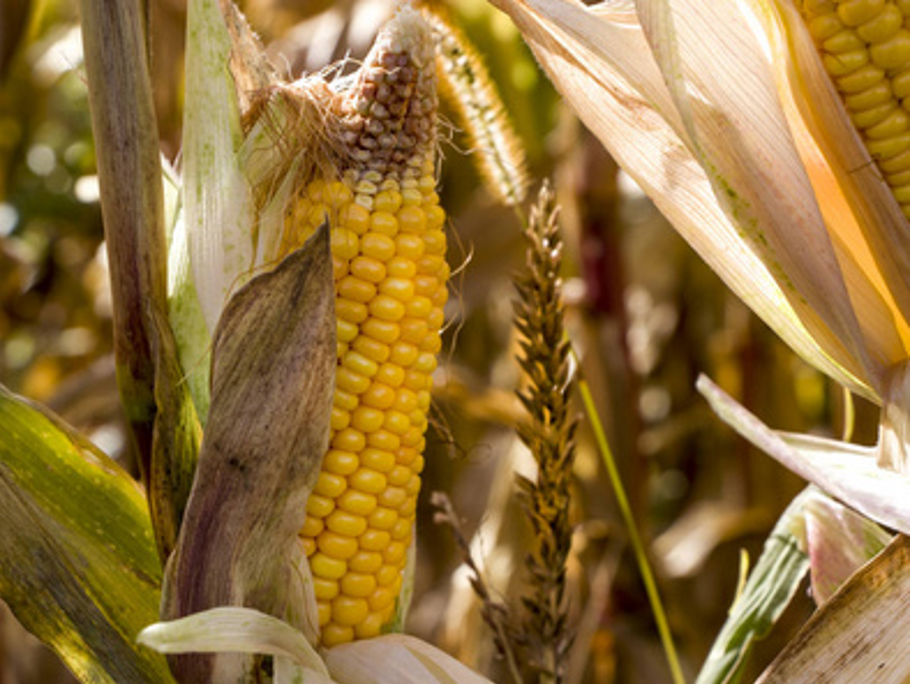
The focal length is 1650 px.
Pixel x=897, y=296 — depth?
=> Roughly 52.5 centimeters.
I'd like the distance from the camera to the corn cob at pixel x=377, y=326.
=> Roughly 47.0 centimeters.
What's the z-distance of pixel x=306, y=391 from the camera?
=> Roughly 44.2 centimeters.
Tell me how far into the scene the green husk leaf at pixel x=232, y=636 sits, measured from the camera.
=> Roughly 42.9 centimeters.
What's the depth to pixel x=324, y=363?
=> Roughly 44.1 centimeters.
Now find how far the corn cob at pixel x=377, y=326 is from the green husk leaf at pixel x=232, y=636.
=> Roughly 9.8 centimeters.
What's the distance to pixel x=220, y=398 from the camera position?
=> Roughly 44.0 centimeters.
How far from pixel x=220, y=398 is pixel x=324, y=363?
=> Roughly 2.9 centimeters.
